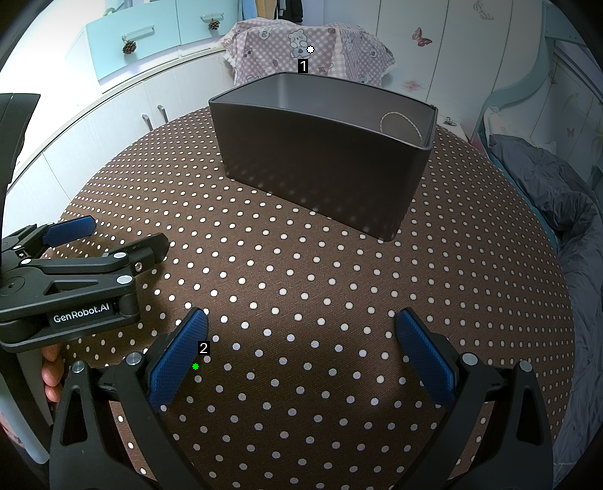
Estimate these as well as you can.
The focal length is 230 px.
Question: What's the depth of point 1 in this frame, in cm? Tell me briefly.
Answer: Seen from the camera, point 1 lies at a depth of 62.0 cm.

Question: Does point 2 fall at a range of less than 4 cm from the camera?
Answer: No.

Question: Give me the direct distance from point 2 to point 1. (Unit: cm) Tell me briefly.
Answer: Straight-line distance, point 2 to point 1: 93.6 cm.

